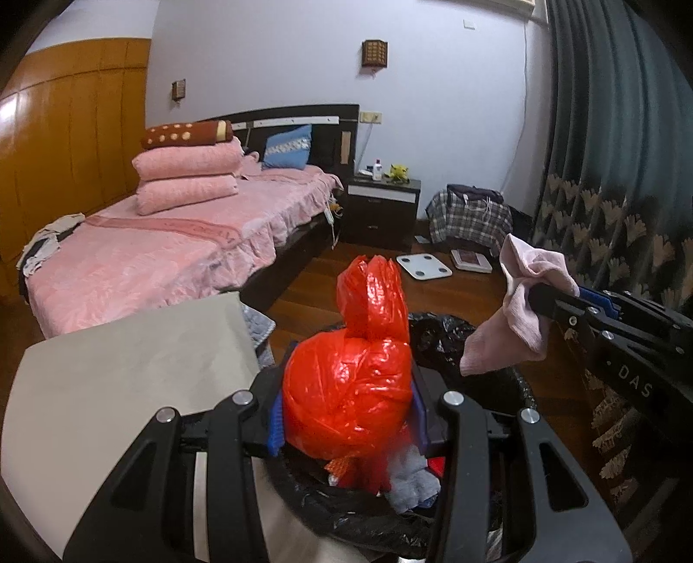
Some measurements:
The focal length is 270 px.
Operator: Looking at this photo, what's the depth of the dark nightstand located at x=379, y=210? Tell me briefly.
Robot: Approximately 5.7 ft.
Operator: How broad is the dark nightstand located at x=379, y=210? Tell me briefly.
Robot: Approximately 1.6 ft.
